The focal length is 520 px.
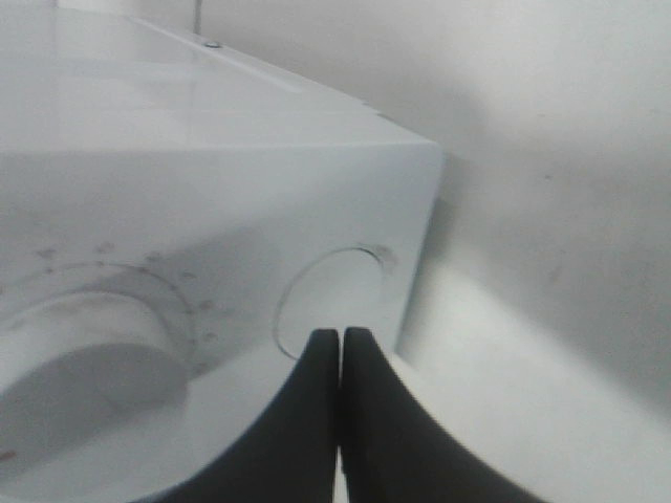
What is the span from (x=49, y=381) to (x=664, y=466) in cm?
12.8

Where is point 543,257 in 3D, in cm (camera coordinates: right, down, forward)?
(5.5, 0.7, 13.9)

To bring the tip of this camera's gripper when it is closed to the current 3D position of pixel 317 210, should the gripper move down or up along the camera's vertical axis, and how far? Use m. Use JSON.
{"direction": "up", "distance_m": 0.036}

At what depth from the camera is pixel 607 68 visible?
0.396 ft

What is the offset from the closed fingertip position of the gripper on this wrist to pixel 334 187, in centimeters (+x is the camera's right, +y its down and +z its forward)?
(0.0, -4.2, 0.5)

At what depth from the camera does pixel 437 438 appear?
76 mm

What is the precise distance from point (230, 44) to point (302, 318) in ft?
0.681

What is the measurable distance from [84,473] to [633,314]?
4.73 inches

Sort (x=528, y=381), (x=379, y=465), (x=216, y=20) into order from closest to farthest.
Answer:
(x=379, y=465)
(x=528, y=381)
(x=216, y=20)

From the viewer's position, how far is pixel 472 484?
0.063 m

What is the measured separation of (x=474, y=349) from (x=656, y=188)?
71 millimetres

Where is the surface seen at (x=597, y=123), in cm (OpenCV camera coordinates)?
(6.1, -2.5, 12.4)

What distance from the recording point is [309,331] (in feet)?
0.460

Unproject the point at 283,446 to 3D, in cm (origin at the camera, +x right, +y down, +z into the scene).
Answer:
(-0.7, 3.0, 7.2)

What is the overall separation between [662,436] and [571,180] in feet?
0.201

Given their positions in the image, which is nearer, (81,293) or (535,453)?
(81,293)

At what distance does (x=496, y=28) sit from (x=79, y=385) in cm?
13.2

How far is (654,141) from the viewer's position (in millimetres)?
114

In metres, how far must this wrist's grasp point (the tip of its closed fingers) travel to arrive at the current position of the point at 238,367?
0.027

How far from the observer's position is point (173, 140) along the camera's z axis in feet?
0.342

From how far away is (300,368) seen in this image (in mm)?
97

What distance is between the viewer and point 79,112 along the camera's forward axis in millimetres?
111

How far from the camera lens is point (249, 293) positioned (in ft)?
0.405

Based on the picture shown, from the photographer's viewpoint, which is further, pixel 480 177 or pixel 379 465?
pixel 480 177

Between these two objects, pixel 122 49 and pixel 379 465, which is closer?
pixel 379 465

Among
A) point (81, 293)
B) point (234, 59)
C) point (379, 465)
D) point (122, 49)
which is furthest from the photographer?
point (234, 59)

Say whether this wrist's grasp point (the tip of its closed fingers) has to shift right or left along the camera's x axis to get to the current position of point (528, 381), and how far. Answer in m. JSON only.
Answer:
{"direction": "right", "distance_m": 0.054}
